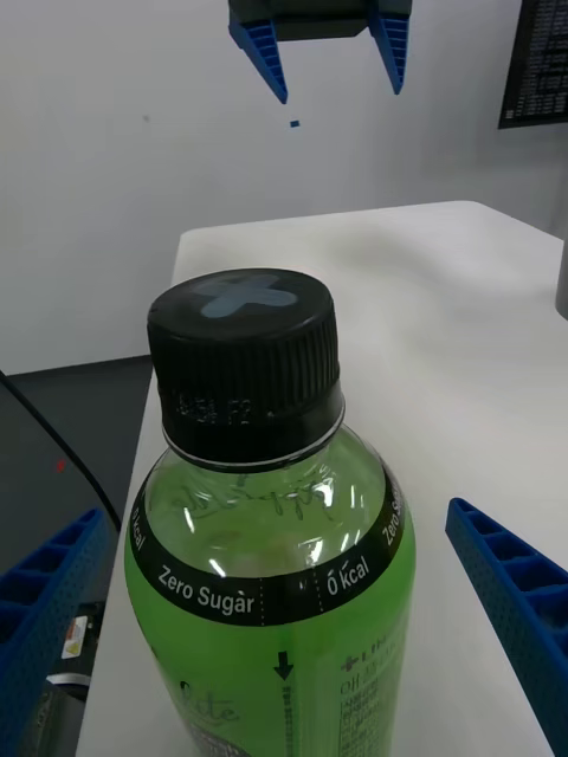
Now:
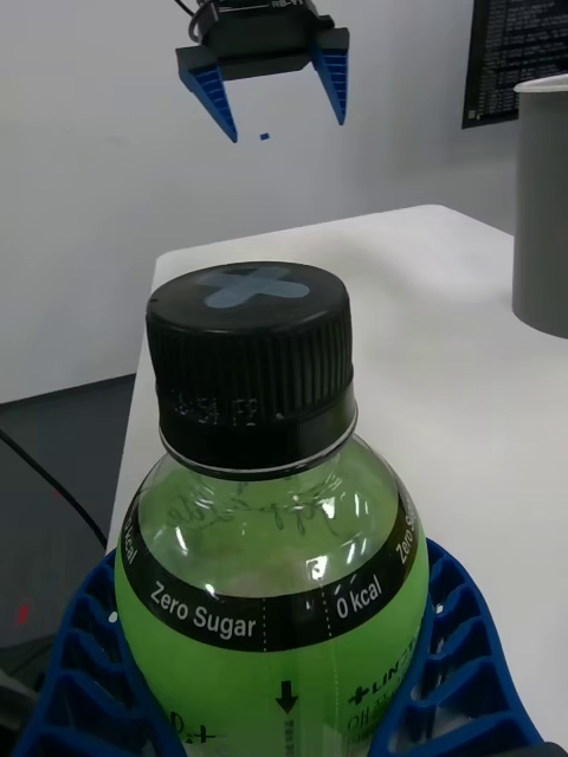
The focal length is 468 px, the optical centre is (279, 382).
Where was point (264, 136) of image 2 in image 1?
[295, 124]
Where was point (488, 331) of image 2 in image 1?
[530, 327]
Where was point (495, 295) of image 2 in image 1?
[536, 292]
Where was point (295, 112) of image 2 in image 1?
[328, 104]
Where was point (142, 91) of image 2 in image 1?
[176, 70]
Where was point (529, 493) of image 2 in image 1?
out of view
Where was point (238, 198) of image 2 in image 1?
[264, 186]
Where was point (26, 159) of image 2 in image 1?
[54, 130]
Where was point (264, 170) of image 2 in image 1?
[292, 161]
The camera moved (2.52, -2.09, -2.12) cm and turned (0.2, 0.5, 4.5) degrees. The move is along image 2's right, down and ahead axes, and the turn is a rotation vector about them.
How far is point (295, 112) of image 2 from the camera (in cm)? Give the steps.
Same point in image 1: (328, 104)
Lens distortion: small
Corrected for the turn = (328, 104) rotated by (-0.2, -0.5, -4.5) degrees = (302, 104)
Shift in y = 104 - 112 = -8 px, too small to triangulate
Depth ≈ 166.3 cm
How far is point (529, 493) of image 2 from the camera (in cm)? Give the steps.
Same point in image 1: out of view, so can't triangulate
Depth ≈ 32.2 cm
